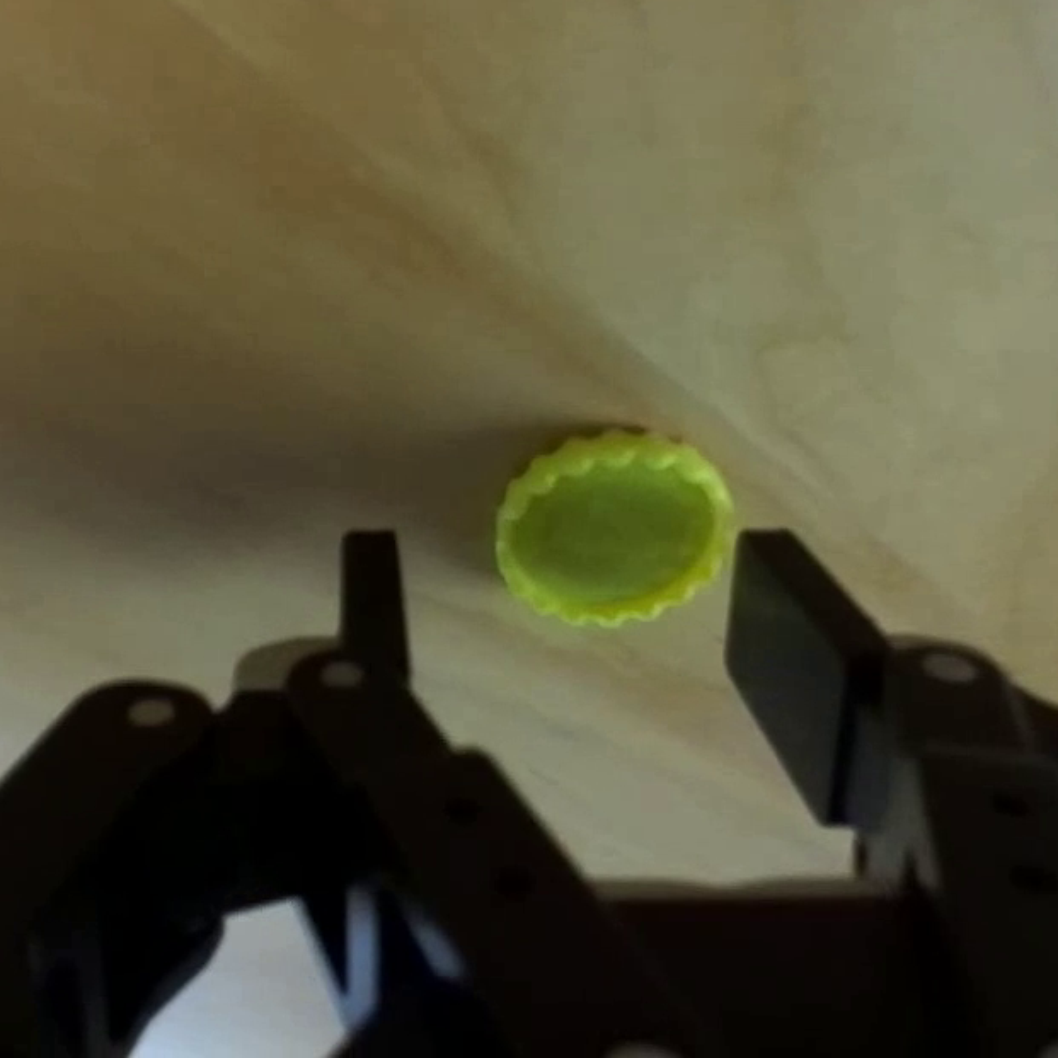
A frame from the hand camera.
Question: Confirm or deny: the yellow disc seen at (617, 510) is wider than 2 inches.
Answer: no

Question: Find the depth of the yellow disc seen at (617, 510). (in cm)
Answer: That's 16.6 centimetres.

